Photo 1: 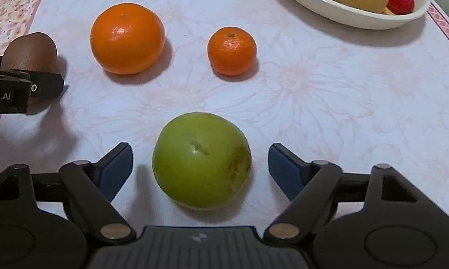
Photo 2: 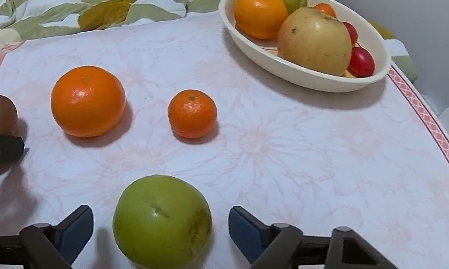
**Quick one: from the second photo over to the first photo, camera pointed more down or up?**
down

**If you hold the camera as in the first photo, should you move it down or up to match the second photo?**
up

